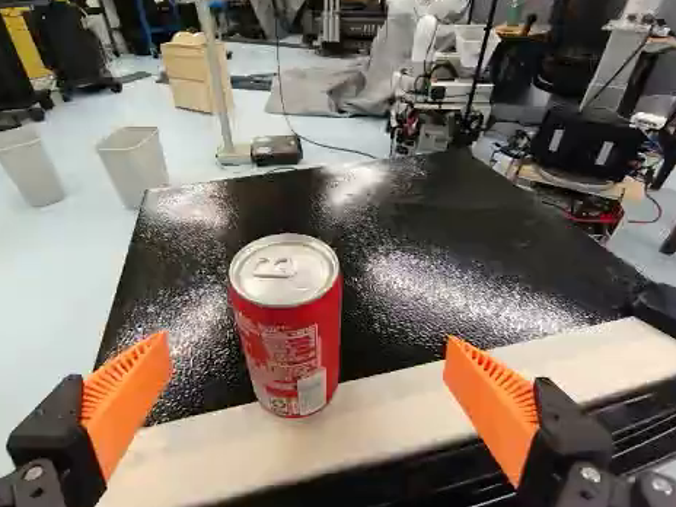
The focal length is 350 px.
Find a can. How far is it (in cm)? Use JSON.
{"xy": [287, 338], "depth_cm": 17.2}
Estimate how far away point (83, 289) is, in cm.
152.1
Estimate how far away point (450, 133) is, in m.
2.135
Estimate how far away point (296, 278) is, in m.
0.172
